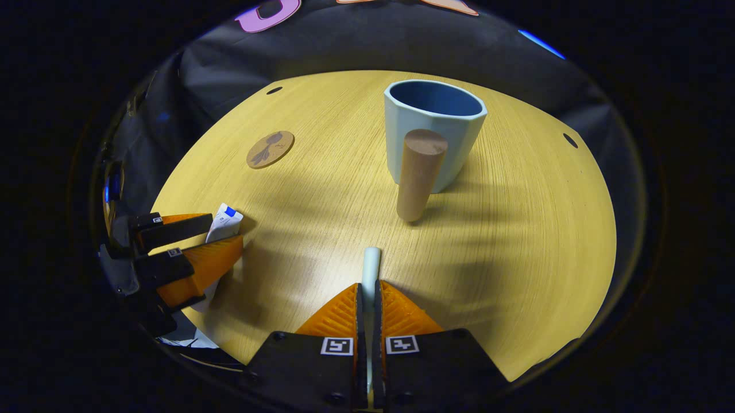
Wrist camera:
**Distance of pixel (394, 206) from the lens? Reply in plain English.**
I'd estimate 17.1 centimetres.

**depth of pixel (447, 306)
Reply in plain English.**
I'd say 12.4 centimetres.

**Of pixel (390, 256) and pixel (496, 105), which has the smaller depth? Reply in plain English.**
Pixel (390, 256) is the nearer one.

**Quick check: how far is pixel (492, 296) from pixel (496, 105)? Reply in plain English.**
Best guess: 40.3 centimetres.

